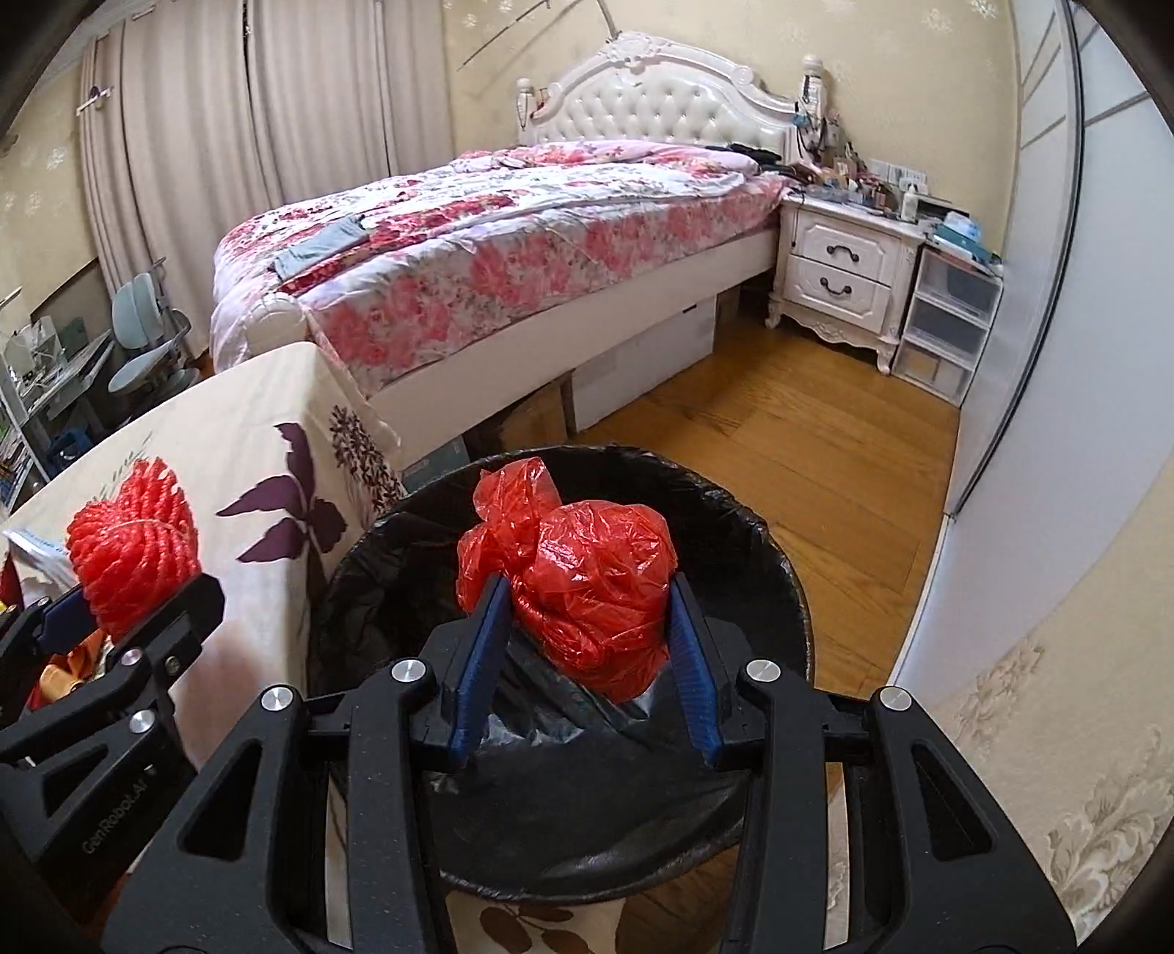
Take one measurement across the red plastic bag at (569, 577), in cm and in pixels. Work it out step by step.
Physical span ≈ 4.2 cm
Edges: (540, 644), (603, 501)
Span in pixels = sqrt((603 - 540)^2 + (644 - 501)^2) = 156 px
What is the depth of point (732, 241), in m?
1.234
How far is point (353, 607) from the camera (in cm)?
23.9
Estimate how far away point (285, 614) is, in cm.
15.7
